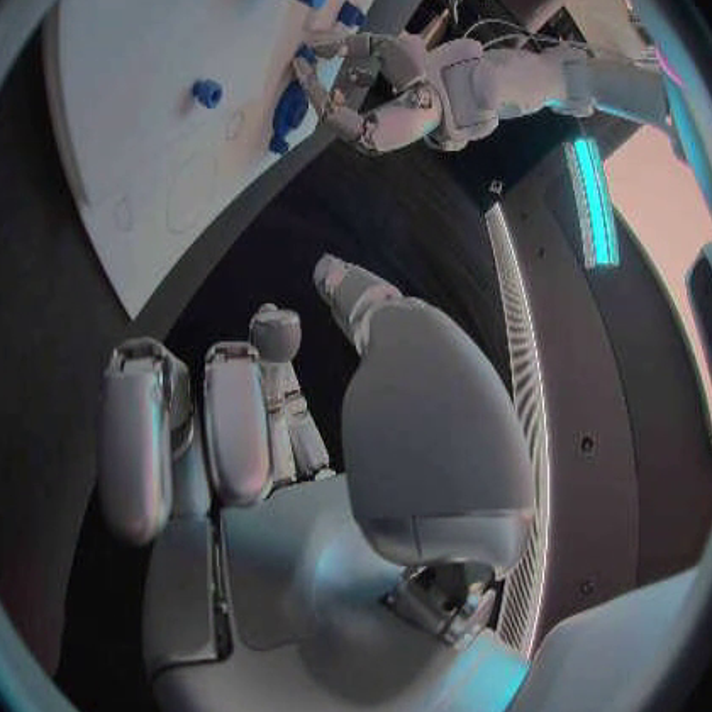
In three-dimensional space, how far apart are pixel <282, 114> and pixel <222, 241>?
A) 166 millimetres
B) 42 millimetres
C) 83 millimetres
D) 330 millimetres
A) 166 millimetres
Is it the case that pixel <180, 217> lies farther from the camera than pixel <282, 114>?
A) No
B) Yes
A) No
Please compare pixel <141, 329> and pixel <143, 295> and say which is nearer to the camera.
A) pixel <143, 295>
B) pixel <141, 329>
A) pixel <143, 295>
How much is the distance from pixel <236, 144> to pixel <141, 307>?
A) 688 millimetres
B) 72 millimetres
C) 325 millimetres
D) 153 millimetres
D) 153 millimetres
